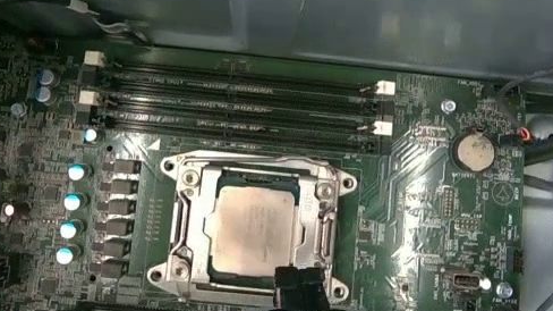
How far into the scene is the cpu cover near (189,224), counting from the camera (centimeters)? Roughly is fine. 23 centimeters
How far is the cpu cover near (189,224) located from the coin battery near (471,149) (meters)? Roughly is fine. 0.15 meters
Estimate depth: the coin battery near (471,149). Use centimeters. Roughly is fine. 24 centimeters
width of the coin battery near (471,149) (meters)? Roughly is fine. 0.02 meters
